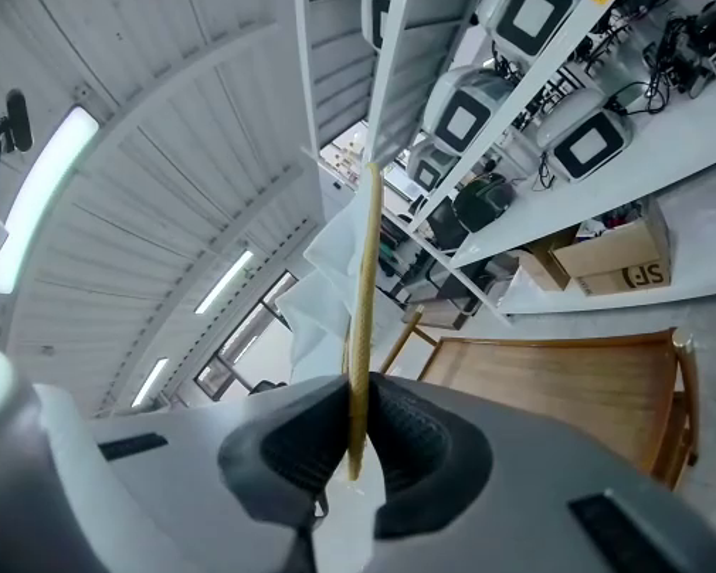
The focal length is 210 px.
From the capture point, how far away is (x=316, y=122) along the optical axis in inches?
41.22

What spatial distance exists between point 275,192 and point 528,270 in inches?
115.36

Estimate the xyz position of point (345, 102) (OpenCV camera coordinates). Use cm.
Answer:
(-8.9, -119.3, 112.2)

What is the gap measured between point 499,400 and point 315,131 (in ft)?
4.834

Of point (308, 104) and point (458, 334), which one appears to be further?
point (458, 334)

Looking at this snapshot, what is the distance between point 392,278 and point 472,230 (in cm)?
330.5

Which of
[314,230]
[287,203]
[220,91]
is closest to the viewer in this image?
[220,91]

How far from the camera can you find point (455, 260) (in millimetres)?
1275

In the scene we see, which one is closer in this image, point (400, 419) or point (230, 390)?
point (400, 419)

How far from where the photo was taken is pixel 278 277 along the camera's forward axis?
14.490 ft

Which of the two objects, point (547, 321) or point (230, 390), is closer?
point (547, 321)

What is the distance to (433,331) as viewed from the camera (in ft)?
8.212

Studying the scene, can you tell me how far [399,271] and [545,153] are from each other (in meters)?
3.992

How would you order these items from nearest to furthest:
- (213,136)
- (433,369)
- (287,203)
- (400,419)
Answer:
(400,419) → (433,369) → (213,136) → (287,203)

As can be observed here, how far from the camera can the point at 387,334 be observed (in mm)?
3925

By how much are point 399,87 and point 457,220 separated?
3.573 feet

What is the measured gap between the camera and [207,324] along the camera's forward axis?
12.818ft

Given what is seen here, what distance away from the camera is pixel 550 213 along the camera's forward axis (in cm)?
62.6

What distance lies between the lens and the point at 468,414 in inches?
2.63

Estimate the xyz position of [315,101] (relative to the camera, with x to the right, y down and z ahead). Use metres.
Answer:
(-0.233, -0.980, 0.904)

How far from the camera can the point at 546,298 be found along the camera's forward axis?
96.2cm

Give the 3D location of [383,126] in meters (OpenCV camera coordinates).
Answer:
(0.123, -0.782, 0.891)
